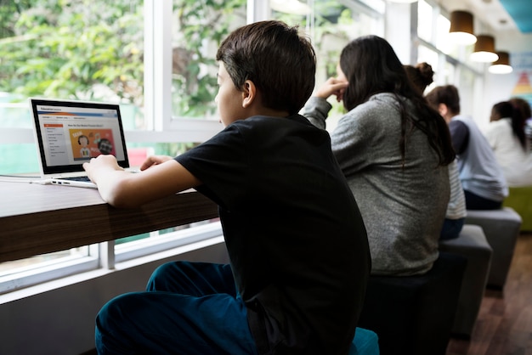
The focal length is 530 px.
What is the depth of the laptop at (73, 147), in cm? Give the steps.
Edges: (36, 142), (125, 142)
Physical span: about 24.5 cm
Apparent span = 125 - 36 = 89 px
Distance = focal length * physical span / apparent span = 530 * 24.5 / 89 = 145.9 cm
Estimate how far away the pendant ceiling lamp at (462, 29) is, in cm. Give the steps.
Edges: (462, 10), (462, 45)
Physical span: about 31.2 cm
Apparent span = 45 - 10 = 35 px
Distance = focal length * physical span / apparent span = 530 * 31.2 / 35 = 472.5 cm
